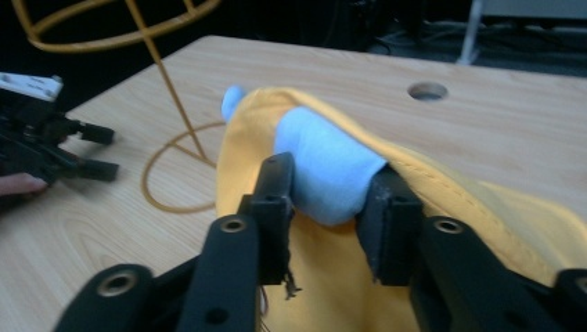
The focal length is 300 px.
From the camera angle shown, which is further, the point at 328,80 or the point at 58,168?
the point at 328,80

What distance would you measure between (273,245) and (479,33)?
221.4 cm

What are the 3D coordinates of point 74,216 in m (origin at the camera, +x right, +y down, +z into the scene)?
(-0.252, 0.058, 0.344)

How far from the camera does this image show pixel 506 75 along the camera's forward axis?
401 millimetres

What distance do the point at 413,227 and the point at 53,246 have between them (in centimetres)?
37.8

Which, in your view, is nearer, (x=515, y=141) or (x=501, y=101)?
(x=515, y=141)

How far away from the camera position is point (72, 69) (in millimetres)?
1162

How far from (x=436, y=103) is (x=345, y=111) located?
0.116m

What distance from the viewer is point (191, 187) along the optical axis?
0.345m

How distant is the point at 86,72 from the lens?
1.198 m

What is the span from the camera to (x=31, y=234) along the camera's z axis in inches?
13.20

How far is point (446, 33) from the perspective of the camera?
1857mm

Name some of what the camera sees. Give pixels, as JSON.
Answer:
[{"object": "yellow cloth", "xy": [485, 228]}]

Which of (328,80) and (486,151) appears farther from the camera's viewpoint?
(328,80)

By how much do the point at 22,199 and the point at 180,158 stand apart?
0.208 meters

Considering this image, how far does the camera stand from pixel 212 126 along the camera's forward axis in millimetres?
432

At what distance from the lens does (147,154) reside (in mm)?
407

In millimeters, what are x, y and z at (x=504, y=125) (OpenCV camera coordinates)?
(237, -46, 333)
